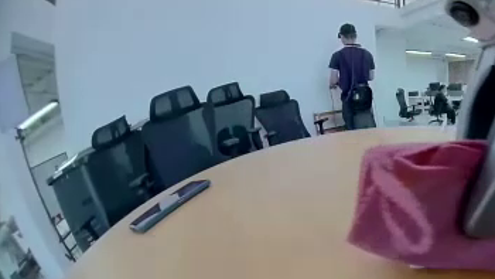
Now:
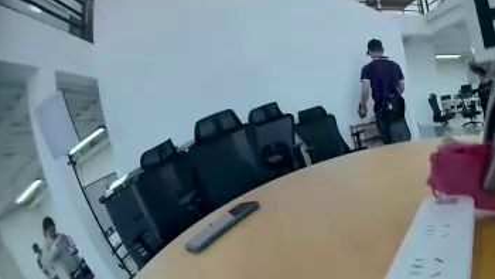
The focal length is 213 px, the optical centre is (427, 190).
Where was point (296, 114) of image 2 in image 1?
[257, 96]
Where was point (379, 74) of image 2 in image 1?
[349, 62]
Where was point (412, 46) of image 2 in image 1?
[384, 38]
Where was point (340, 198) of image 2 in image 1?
[304, 179]
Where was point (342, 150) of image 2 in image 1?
[303, 137]
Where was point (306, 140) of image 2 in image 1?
[265, 125]
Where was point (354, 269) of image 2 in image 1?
[323, 253]
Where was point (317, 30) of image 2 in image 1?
[289, 11]
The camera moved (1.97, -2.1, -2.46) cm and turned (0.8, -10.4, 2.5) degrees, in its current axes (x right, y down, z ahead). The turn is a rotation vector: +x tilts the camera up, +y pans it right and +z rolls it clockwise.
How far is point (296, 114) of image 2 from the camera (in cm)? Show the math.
Match in image 1: (257, 96)
Lens distortion: too large to triangulate
Depth ~ 239.1 cm
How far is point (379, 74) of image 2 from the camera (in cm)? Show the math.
Match in image 1: (349, 62)
Lens distortion: too large to triangulate
Depth ~ 213.0 cm
